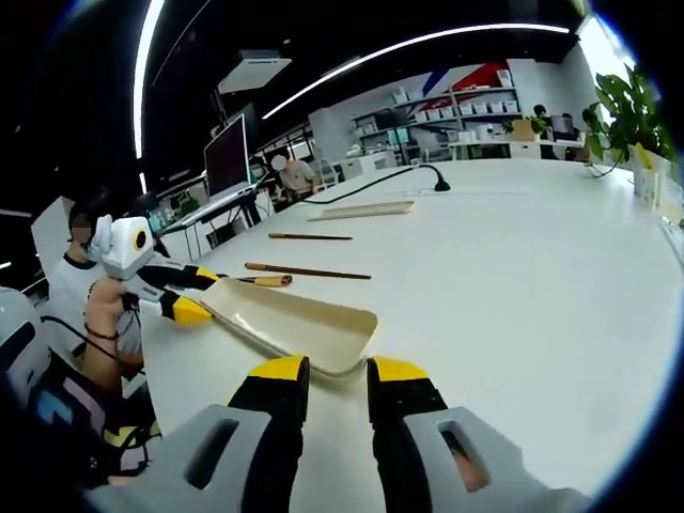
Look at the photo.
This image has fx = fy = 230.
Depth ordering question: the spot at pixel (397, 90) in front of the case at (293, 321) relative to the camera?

nope

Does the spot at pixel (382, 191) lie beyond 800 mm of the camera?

nope

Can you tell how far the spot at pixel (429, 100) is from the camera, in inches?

That's 149.0 in.

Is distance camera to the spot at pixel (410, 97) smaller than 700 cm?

yep

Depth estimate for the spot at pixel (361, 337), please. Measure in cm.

I'd estimate 14.6 cm.

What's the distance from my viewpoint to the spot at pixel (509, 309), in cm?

12.9 cm, roughly.

